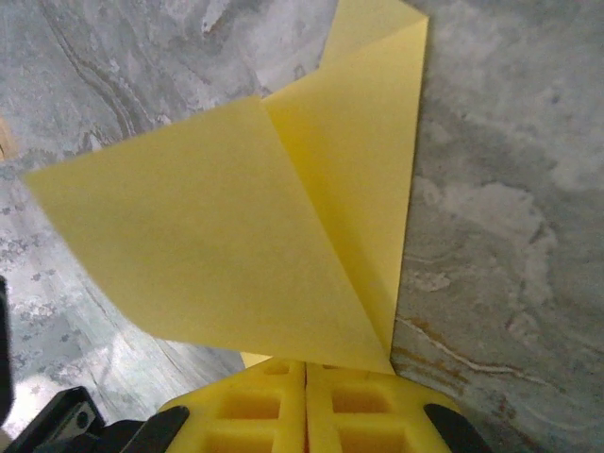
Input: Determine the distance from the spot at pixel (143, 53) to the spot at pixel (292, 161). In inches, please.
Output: 2.5 in
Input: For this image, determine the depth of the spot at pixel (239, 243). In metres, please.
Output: 0.077 m
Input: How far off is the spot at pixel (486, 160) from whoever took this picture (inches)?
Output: 1.9 in
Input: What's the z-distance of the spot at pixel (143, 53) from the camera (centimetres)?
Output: 10.2 cm
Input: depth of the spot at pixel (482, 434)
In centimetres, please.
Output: 6.4 cm
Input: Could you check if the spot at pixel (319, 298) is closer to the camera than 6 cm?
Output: No
